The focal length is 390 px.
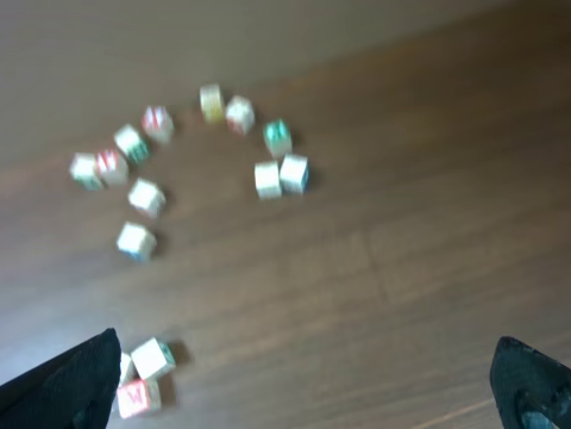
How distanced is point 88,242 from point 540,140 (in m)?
0.618

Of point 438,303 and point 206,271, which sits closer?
point 438,303

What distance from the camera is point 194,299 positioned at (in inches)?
18.43

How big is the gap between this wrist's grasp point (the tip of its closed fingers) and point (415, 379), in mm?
354

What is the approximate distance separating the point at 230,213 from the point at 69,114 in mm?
278

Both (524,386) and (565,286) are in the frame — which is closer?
(524,386)

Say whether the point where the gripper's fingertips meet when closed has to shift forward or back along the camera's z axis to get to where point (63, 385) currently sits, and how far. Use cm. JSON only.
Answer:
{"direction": "back", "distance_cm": 1.9}

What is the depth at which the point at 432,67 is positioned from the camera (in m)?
0.574

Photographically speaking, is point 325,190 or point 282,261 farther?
point 325,190

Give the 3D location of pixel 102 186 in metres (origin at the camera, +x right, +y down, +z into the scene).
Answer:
(-0.258, -0.040, 0.560)

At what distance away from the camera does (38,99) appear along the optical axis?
526mm

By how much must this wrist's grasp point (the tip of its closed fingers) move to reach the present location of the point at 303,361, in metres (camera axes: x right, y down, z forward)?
(0.016, 0.125, 0.324)

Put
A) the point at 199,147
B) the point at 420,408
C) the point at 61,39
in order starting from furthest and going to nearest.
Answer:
the point at 199,147
the point at 61,39
the point at 420,408

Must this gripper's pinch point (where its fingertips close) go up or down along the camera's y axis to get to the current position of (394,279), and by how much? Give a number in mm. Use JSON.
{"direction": "down", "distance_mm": 41}

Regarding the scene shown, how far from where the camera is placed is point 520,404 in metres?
0.080

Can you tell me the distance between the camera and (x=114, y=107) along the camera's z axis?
575 mm

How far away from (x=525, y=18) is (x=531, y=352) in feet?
2.310

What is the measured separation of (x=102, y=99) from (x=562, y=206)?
0.624 m

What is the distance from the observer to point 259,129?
56.7 cm

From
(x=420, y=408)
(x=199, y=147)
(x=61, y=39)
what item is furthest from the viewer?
(x=199, y=147)

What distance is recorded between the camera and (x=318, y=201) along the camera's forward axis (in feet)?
1.646

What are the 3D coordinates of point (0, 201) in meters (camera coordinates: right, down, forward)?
(-0.412, -0.018, 0.577)

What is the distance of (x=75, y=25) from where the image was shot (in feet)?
1.503

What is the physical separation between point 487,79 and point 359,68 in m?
0.189

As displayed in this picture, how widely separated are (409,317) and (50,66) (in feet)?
1.735

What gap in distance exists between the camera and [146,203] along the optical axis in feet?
1.659

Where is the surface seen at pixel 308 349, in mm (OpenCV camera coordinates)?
(26, 149, 424)
